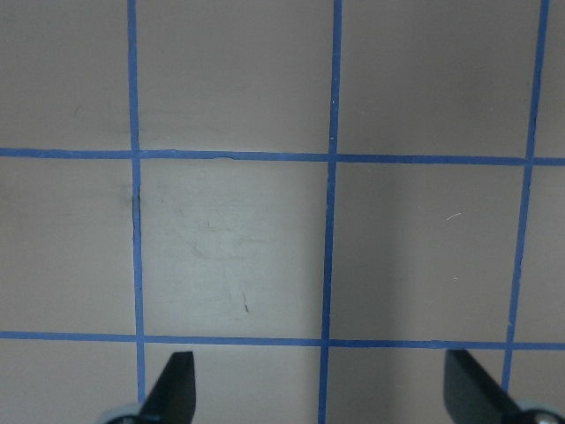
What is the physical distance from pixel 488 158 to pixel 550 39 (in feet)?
0.51

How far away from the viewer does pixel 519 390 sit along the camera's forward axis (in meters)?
0.54

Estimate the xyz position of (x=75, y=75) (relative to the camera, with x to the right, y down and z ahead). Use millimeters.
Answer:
(-252, -162, 486)

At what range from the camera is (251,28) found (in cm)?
47.9

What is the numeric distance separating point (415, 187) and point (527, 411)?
41.6cm

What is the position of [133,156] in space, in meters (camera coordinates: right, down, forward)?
(-0.187, -0.067, 0.499)

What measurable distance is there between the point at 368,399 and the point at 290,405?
10.3 cm

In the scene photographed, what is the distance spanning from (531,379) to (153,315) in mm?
502

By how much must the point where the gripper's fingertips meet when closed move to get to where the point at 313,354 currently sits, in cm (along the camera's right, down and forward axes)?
(2.4, 12.9, 37.2)

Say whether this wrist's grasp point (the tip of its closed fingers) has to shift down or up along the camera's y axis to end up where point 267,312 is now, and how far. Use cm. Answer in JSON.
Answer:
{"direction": "down", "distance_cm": 7.1}

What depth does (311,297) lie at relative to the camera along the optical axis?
0.52 metres

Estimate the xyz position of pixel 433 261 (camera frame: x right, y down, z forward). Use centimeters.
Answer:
(18.5, 6.4, 51.6)

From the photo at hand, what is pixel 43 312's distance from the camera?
1.724ft

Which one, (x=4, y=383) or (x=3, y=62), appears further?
(x=4, y=383)

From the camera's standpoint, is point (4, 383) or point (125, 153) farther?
point (4, 383)

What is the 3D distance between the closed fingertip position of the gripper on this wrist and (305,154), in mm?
361

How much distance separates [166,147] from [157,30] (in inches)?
5.33

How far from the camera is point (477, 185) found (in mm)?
503

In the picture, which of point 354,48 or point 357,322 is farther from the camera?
point 357,322

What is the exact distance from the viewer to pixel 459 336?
52.9cm

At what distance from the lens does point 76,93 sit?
1.603ft

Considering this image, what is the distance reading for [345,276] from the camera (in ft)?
1.70

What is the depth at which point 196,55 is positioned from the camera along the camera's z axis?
0.48 meters

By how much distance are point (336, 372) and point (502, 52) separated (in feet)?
1.46

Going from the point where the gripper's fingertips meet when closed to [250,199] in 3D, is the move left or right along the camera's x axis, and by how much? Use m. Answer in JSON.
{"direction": "left", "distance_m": 0.057}
